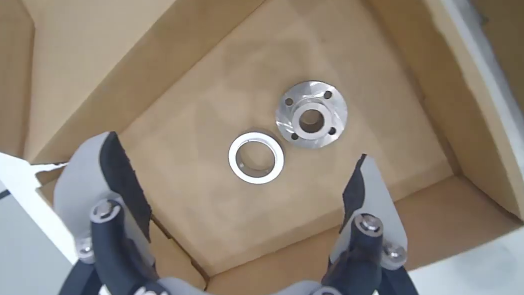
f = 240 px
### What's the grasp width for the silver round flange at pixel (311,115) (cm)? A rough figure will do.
Looks like 5 cm.

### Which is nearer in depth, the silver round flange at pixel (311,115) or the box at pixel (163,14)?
Pretty sure it's the box.

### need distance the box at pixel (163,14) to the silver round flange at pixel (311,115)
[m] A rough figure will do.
Just about 0.13 m.

